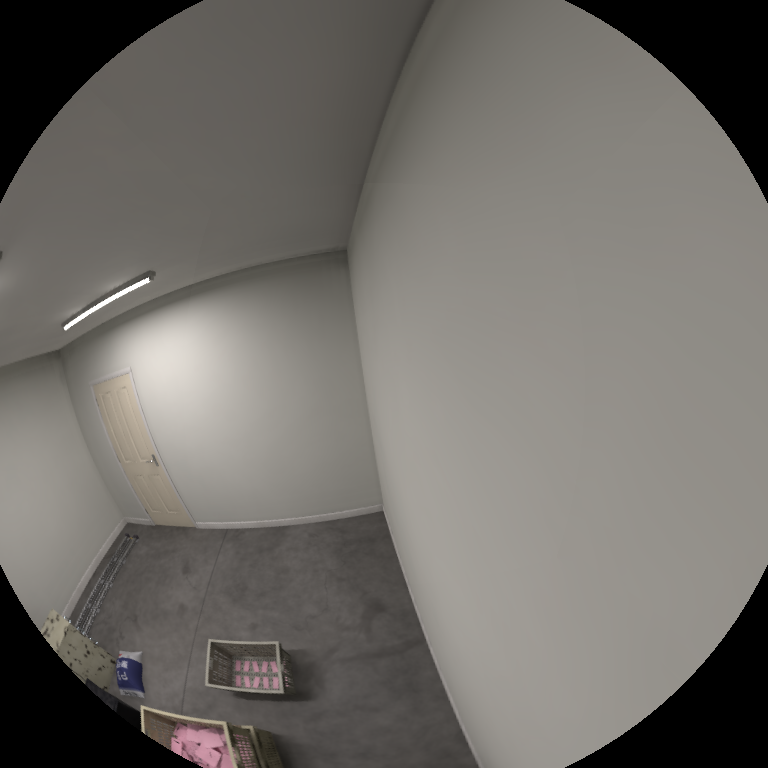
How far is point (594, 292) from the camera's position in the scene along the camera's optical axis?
0.436 ft

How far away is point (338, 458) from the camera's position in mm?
2321

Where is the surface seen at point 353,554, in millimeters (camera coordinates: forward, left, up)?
(2014, 285, -1595)

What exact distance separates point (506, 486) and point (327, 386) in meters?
1.95

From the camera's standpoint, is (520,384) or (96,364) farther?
(96,364)

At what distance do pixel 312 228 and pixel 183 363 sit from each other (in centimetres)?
165.6

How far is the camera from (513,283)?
22.4 cm

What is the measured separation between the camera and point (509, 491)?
0.28 metres

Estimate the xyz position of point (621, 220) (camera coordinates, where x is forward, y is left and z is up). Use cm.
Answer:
(8.8, -15.3, 10.6)

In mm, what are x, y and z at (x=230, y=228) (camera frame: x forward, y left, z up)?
(925, 746, 756)

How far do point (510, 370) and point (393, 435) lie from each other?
91.2 cm

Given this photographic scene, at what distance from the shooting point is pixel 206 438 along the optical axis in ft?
6.59

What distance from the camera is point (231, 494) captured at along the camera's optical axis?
7.223 feet

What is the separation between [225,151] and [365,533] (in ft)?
9.39

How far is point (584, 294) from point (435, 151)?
0.33 m

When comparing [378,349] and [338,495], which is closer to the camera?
[378,349]

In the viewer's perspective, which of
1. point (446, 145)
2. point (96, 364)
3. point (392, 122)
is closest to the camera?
point (446, 145)

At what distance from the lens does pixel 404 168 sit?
0.40 metres

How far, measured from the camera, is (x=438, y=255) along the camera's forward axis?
1.233ft

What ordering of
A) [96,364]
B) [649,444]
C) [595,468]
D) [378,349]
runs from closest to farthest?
[649,444], [595,468], [378,349], [96,364]

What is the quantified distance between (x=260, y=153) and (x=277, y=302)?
1.49 metres

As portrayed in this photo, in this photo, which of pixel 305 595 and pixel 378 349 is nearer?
pixel 378 349

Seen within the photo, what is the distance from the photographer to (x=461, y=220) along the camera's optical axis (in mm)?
281
